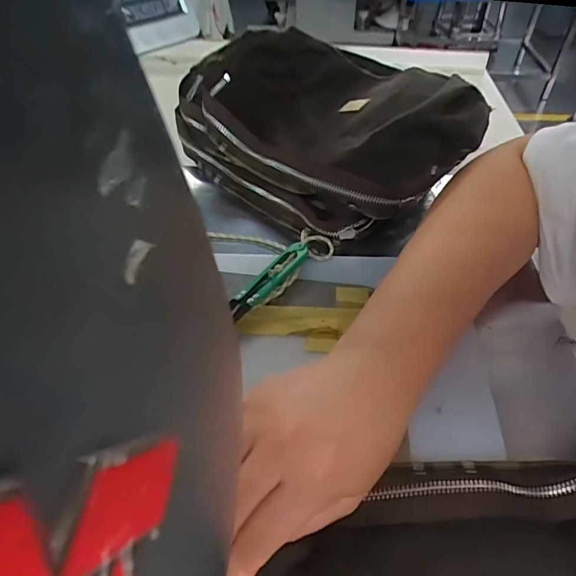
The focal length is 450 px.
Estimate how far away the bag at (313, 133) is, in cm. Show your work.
Opposite edges: (180, 81), (460, 162)
Actual size ≈ 27.1 cm
Size in the image = sqrt((460 - 180)^2 + (162 - 81)^2) = 291 px
Distance from the camera = focal length * actual size / size in the image = 450 * 27.1 / 291 = 41.9 cm
